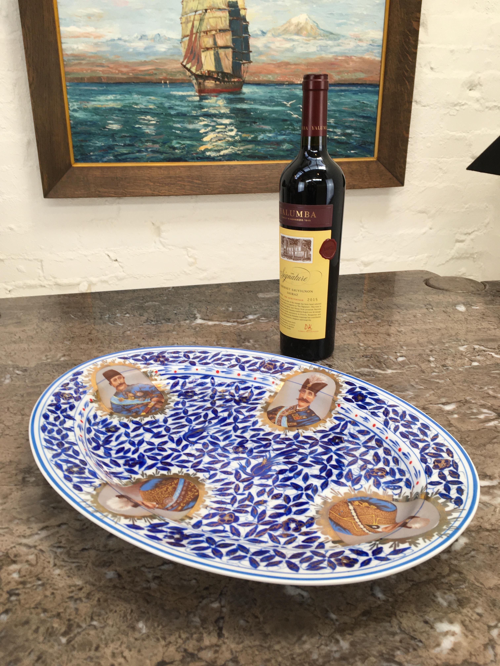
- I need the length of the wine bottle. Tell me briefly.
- My estimate is 30.3 cm.
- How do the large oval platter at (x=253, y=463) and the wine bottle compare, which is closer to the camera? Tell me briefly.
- The large oval platter sits closer.
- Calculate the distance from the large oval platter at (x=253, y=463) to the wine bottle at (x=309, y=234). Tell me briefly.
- Just about 25.5 cm.
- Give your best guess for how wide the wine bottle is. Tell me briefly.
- Just about 6.4 cm.
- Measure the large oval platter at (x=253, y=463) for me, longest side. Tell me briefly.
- About 39.1 cm, I think.
